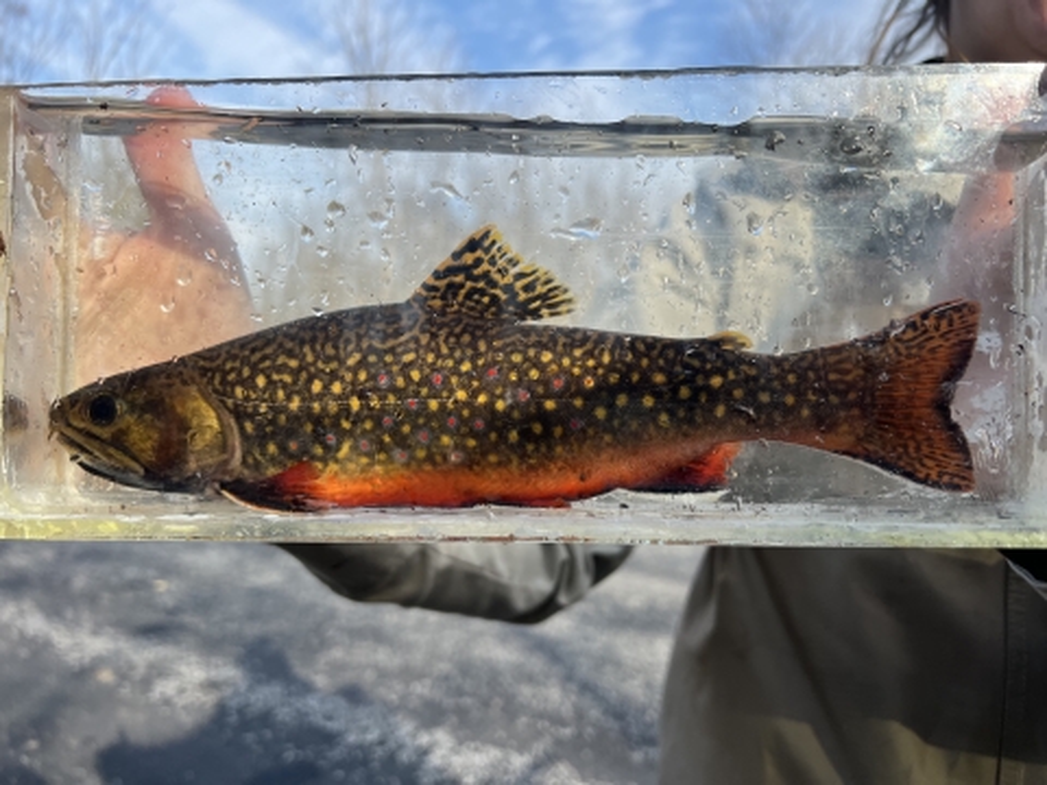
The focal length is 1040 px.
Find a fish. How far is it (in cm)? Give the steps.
Pixel: (509, 402)
Edge pixels: (51, 415), (954, 389)
Span in pixels = sqrt((954 - 51)^2 + (415 - 389)^2) = 903 px
Actual span: about 28.0 cm
Depth = focal length * actual span / span in pixels = 1040 * 28.0 / 903 = 32.2 cm
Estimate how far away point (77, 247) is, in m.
0.347
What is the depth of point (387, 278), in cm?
34.8
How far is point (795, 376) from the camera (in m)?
0.322
